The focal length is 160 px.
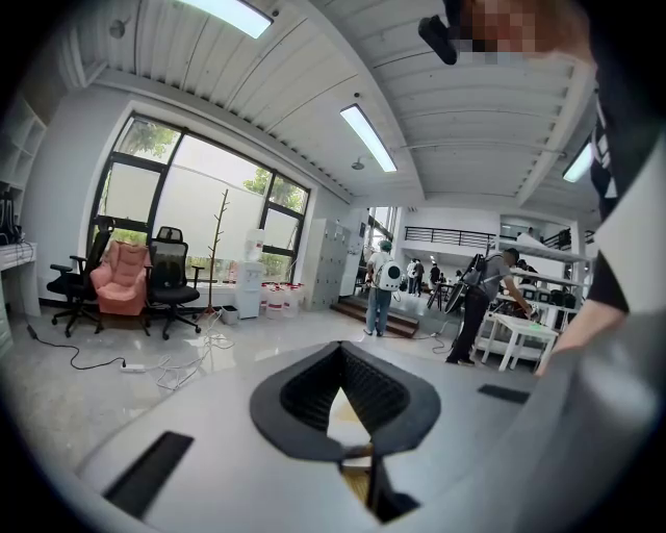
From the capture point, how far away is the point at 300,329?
216.0cm

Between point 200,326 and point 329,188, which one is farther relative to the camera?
point 329,188

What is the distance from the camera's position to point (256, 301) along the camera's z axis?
2.147m

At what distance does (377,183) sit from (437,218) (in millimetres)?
2599

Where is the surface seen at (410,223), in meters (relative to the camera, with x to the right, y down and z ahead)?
(2.391, -1.324, 4.659)

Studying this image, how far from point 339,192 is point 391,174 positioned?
1366 mm

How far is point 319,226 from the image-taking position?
3013mm

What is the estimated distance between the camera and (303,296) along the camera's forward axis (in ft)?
10.029

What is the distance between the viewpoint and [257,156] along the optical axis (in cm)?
223.1

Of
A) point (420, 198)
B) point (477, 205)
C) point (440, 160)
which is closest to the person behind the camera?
point (440, 160)

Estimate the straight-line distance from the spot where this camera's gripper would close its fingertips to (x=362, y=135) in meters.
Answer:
2.077

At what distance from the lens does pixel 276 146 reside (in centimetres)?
216.9

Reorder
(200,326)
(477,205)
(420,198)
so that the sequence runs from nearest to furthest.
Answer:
(200,326)
(477,205)
(420,198)

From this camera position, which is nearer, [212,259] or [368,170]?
[212,259]

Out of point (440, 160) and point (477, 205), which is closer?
point (440, 160)

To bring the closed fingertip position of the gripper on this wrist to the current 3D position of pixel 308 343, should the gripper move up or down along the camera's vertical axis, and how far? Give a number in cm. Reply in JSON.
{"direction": "down", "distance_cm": 94.4}

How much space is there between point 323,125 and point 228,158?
163.2 centimetres

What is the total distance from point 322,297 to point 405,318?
173.9cm

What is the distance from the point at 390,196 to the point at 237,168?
3.229 metres

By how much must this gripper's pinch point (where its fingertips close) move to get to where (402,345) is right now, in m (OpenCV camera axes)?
(1.014, 1.191, 2.045)

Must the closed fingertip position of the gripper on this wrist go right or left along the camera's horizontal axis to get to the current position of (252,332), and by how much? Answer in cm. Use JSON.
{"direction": "left", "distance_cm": 106.0}

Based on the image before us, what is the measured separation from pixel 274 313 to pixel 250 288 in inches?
22.04

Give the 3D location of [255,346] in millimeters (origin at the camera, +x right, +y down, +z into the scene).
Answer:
(-885, 901, 1502)

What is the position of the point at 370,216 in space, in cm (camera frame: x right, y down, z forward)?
(112.3, -155.6, 482.6)

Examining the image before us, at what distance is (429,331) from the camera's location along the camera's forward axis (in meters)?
2.752

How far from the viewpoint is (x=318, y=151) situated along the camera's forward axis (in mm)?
2388

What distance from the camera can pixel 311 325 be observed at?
2391 mm
